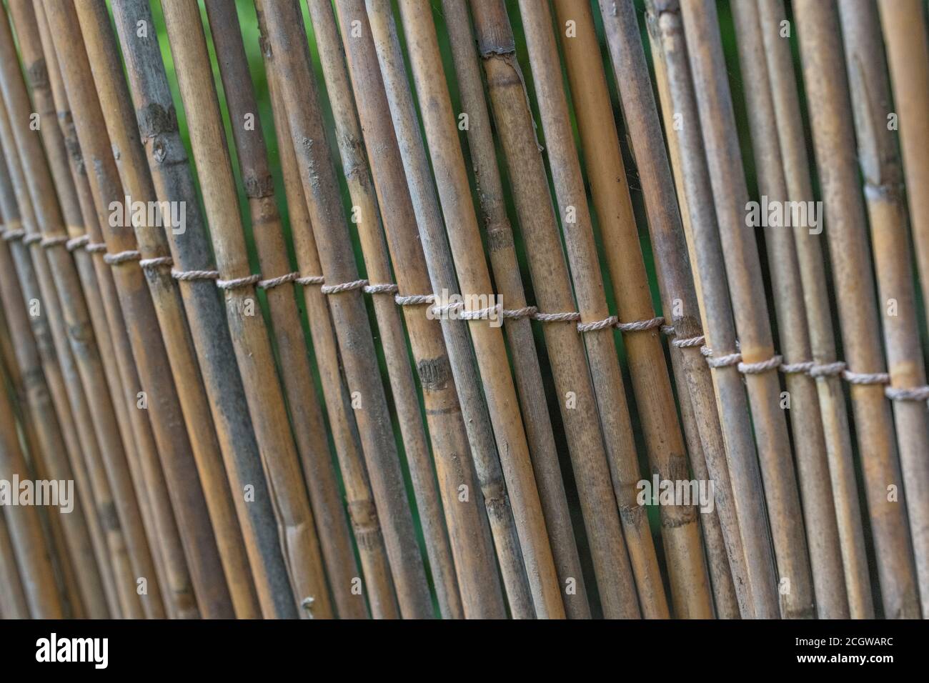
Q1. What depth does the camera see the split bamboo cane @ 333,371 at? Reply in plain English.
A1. From the lens, the split bamboo cane @ 333,371 is about 390 mm away.

